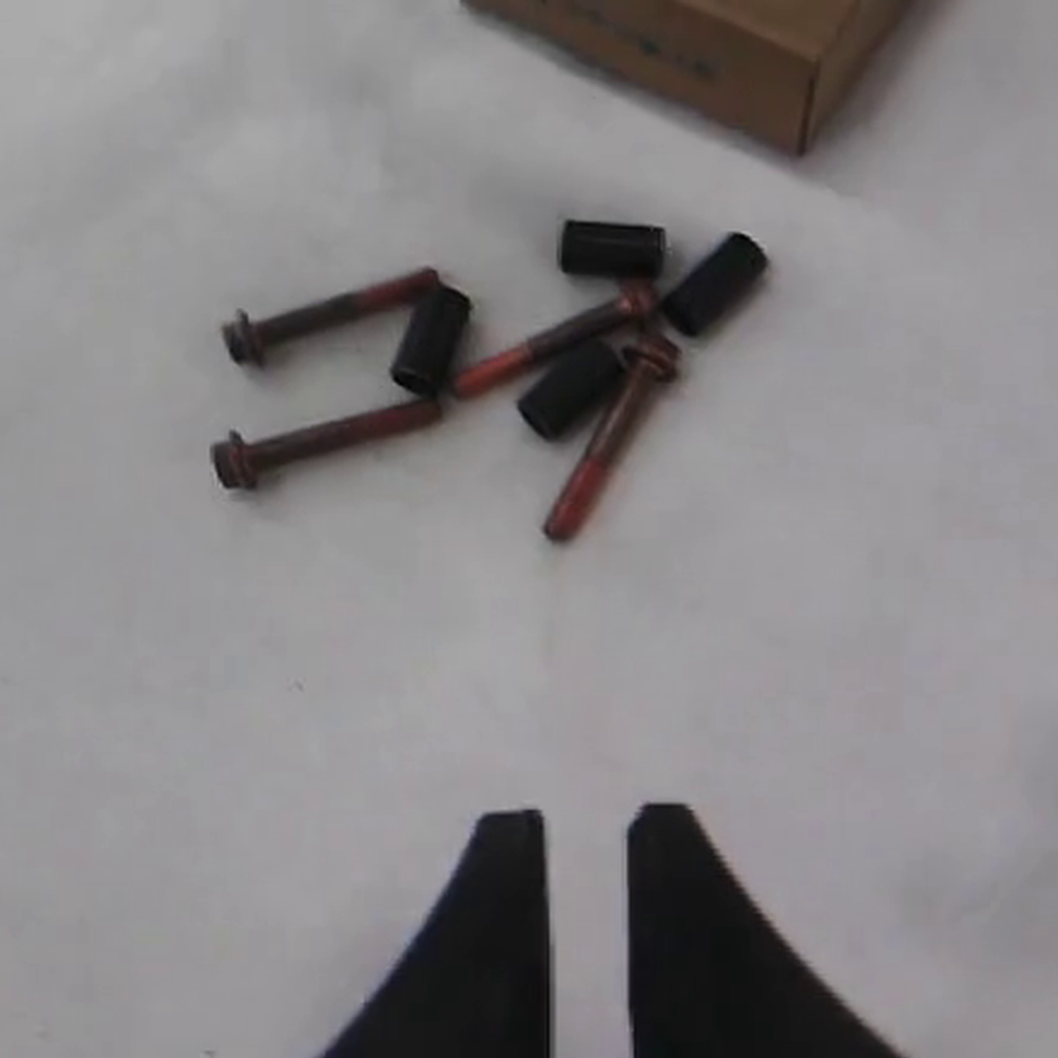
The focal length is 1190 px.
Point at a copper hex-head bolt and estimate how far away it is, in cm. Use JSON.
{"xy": [635, 307], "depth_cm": 39.1}
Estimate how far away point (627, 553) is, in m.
0.38
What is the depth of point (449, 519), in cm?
38.6
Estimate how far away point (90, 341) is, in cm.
42.0
